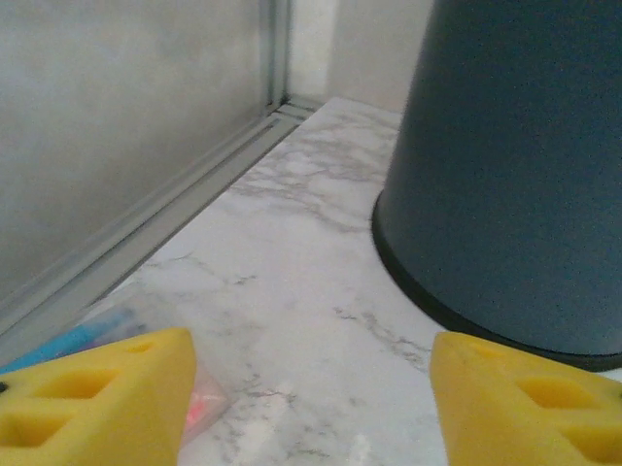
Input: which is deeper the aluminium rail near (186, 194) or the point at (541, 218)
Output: aluminium rail near (186, 194)
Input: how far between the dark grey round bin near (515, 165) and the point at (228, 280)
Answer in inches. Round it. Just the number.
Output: 8
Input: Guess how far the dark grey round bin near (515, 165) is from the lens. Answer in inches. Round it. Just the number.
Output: 7
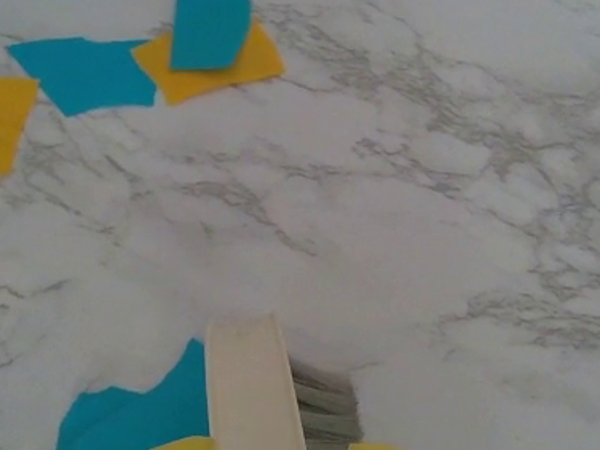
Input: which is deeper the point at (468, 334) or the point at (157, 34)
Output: point at (157, 34)
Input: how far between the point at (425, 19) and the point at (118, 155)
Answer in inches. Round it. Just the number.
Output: 7
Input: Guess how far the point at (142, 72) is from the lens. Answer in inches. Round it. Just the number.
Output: 12
